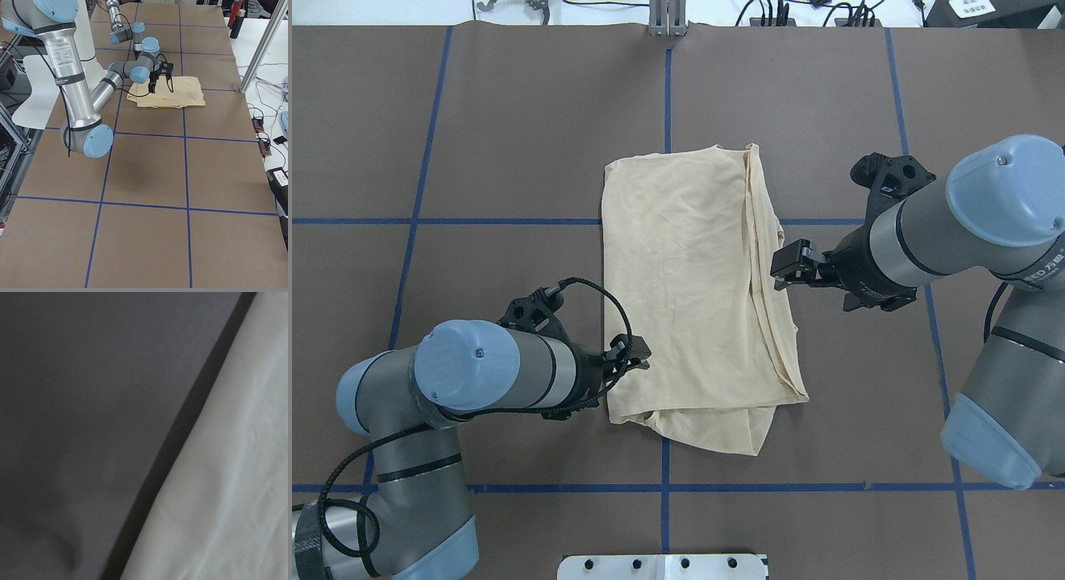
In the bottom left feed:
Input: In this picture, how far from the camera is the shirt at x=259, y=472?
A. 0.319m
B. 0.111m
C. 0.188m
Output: C
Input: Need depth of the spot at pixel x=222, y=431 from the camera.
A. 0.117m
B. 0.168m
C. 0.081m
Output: B
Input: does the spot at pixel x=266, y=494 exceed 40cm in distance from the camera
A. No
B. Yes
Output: A
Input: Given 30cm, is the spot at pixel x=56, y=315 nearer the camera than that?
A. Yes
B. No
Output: A
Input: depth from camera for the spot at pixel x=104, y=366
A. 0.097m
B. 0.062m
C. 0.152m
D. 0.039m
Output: C
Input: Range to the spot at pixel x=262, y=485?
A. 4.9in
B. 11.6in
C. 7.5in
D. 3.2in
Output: C
